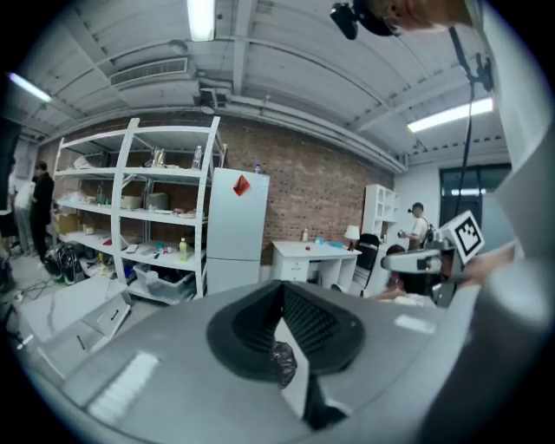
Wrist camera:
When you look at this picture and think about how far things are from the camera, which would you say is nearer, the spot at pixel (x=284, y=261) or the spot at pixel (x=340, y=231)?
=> spot at pixel (x=284, y=261)
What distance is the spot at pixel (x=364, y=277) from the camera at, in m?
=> 2.04
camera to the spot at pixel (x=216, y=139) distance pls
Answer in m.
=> 1.22
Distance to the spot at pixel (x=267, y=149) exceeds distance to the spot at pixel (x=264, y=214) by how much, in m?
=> 0.58
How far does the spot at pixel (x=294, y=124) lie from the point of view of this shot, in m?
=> 1.71
